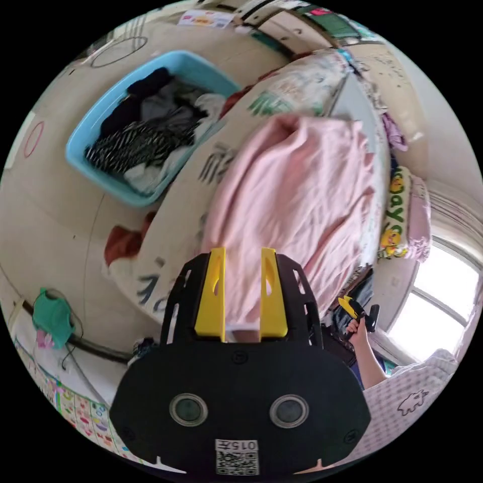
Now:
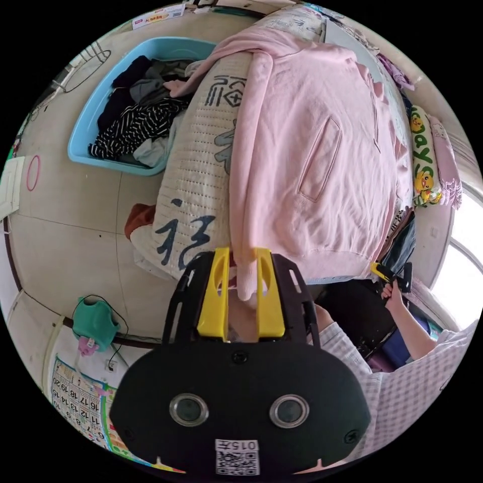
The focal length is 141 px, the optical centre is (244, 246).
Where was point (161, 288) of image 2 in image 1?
[121, 302]
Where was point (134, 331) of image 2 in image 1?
[88, 337]
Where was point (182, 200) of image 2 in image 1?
[164, 262]
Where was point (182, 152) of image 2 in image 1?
[171, 220]
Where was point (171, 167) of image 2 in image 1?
[159, 229]
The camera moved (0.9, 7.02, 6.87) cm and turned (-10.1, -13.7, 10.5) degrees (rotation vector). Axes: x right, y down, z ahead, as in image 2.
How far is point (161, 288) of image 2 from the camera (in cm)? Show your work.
Match in image 1: (121, 302)
Lens distortion: too large to triangulate
Depth ≈ 77.9 cm
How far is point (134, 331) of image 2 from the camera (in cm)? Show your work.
Match in image 1: (88, 337)
Lens distortion: too large to triangulate
Depth ≈ 83.8 cm
